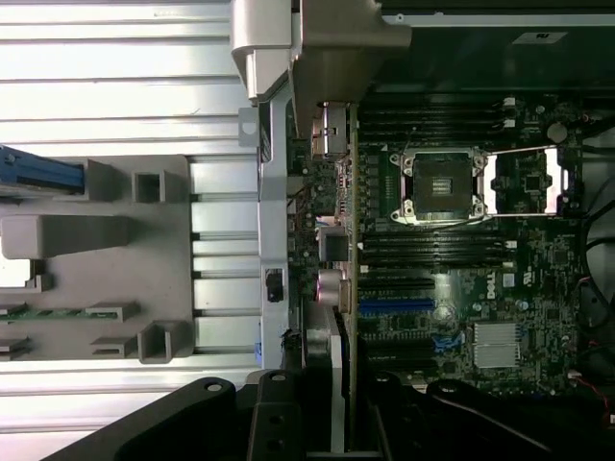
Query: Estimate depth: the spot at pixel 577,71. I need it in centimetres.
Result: 31.6
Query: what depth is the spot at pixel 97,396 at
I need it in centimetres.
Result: 39.2
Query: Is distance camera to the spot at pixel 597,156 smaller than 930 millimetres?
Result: yes
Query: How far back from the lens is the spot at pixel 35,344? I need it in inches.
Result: 15.1
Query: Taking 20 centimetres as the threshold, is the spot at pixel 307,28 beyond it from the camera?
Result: no
